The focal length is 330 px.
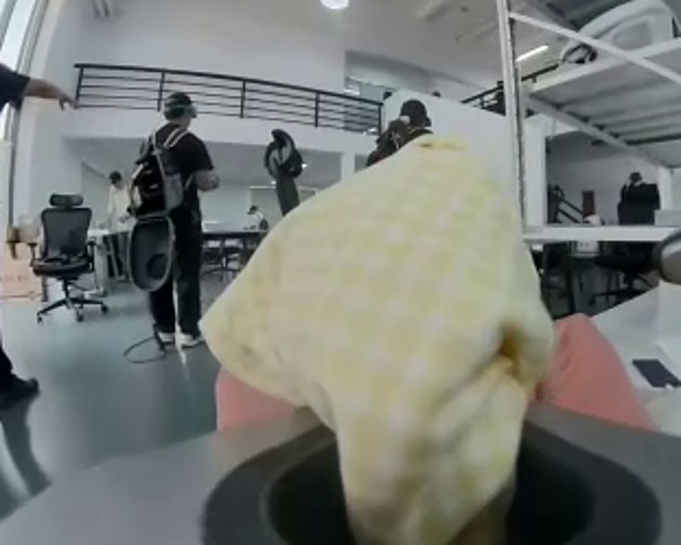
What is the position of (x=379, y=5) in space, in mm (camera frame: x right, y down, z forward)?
(632, -6326, 6343)

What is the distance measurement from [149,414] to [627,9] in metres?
2.274

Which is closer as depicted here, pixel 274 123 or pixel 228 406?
pixel 228 406

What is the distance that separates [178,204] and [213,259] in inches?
150.85

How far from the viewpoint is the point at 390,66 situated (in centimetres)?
697.6

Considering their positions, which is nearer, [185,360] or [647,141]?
[647,141]

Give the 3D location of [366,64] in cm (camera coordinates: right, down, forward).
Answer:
(42.8, -482.9, 679.5)

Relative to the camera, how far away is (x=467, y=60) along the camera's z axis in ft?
24.758

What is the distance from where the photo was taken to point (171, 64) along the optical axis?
537.5 centimetres

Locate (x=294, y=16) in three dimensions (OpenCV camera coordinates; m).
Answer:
(-1.240, -5.326, 5.888)

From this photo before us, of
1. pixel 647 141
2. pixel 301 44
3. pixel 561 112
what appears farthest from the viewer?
pixel 301 44

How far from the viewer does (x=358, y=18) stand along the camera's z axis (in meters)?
6.313

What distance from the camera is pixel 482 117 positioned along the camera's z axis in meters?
4.585

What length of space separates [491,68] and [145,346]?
33.901 ft

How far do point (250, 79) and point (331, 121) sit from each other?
1.887 meters

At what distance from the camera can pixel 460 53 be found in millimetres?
7404

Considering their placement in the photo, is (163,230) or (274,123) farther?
(274,123)

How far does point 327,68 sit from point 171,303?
6.257 meters

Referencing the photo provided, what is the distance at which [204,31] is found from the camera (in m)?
5.394

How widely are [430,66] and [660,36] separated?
835.7 cm

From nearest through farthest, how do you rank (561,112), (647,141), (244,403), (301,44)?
(244,403)
(561,112)
(647,141)
(301,44)

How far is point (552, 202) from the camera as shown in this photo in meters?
3.183

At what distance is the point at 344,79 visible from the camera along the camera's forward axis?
660.8cm
